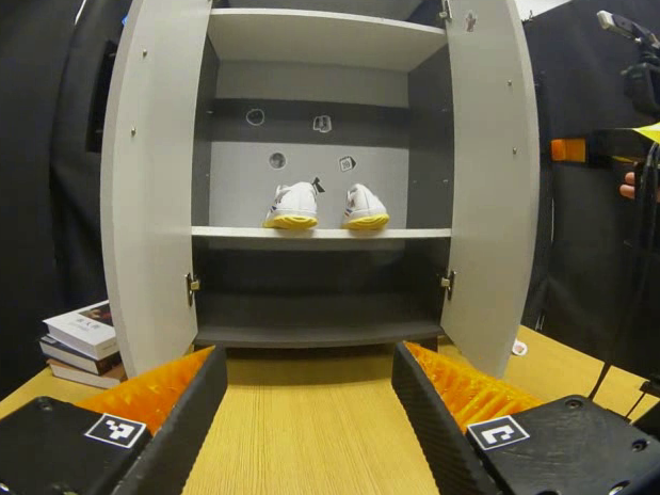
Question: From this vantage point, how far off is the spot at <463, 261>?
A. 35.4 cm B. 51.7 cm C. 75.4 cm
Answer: B. 51.7 cm

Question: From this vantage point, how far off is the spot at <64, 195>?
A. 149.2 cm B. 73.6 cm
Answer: B. 73.6 cm

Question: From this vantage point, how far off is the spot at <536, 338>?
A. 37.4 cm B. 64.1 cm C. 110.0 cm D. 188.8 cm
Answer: B. 64.1 cm

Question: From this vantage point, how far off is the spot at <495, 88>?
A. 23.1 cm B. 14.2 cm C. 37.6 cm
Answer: C. 37.6 cm

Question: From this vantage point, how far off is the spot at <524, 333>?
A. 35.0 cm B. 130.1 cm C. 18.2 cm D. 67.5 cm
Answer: D. 67.5 cm

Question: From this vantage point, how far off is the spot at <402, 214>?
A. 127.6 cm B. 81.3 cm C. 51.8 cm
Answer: B. 81.3 cm

